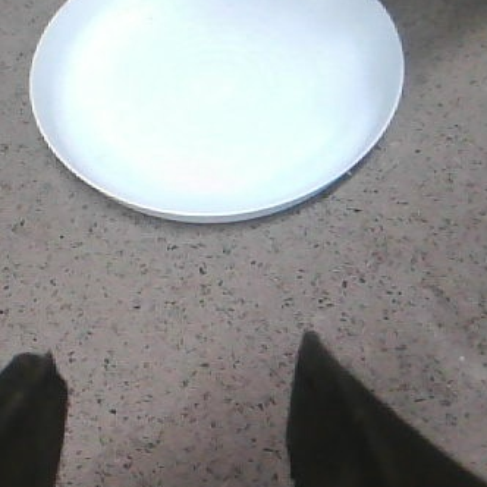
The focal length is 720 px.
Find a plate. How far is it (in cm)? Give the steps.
Location: (216, 77)
Edges: (30, 81), (402, 81)
Span in pixels = 402 − 30 = 372 px
Real span ≈ 18.2 cm
Distance from the camera = focal length × real span / span in pixels = 720 × 18.2 / 372 = 35.2 cm
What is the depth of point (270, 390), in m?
0.288
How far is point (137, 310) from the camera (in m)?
0.311
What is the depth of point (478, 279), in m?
0.305
